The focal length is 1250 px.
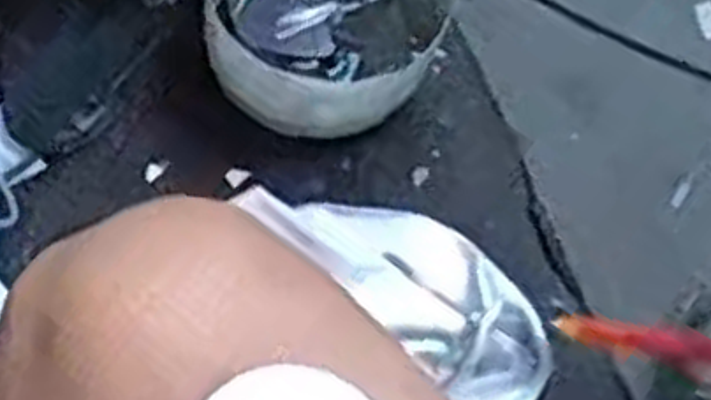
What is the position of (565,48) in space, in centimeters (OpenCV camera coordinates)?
(14.2, -10.4, 89.3)

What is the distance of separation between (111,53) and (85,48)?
1.8 cm

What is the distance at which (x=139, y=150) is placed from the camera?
82.7 centimetres

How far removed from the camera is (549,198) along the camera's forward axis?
864 mm

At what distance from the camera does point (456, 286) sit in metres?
0.787

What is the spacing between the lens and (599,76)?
2.934ft

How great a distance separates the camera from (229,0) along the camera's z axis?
822 mm

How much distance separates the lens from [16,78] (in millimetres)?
807

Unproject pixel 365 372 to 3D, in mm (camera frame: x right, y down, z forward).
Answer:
(2, 51, 378)

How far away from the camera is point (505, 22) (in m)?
0.890

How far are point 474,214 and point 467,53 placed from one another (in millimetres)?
115

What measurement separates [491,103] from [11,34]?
32.9cm

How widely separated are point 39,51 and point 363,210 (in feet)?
0.784

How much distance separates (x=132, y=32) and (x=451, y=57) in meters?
0.219

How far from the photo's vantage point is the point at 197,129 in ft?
2.780

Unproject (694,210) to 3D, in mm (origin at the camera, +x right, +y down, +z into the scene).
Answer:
(221, 7, 882)

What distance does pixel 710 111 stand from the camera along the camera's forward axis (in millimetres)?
897
